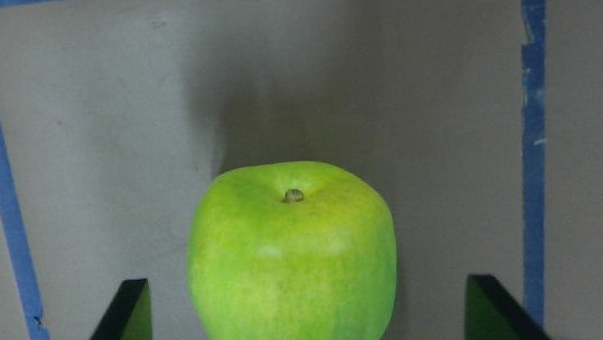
Operator: how far till the fingertips are even with the apple at (292, 274)
Robot: 13 millimetres.
Operator: Sideways, where's the apple at (292, 274) compared to the fingertips?
Robot: Left 3 millimetres.
